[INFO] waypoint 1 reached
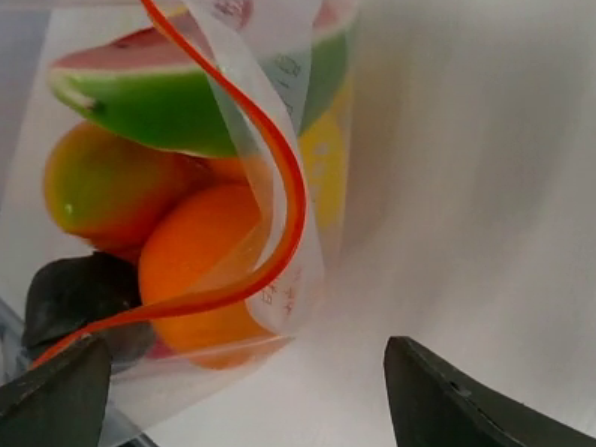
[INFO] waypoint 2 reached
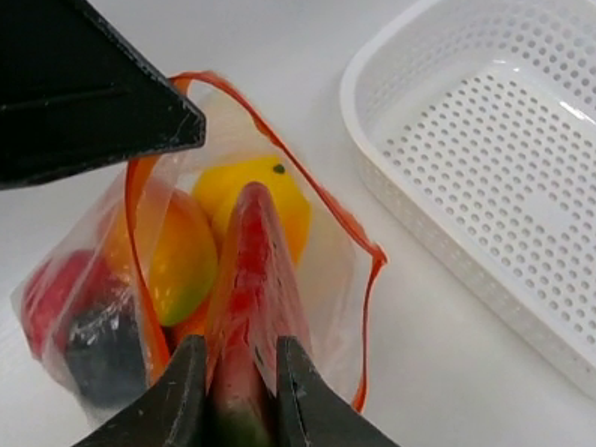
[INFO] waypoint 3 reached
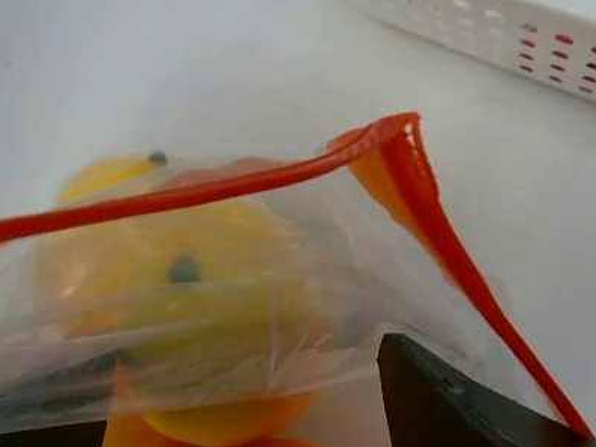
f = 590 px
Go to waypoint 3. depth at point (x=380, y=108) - 257 mm
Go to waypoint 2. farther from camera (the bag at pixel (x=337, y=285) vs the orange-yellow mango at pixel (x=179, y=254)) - The bag
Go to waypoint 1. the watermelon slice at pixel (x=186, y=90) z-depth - 182 mm
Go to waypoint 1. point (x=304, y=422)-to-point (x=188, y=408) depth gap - 60 mm
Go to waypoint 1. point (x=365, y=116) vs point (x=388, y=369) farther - Point (x=365, y=116)
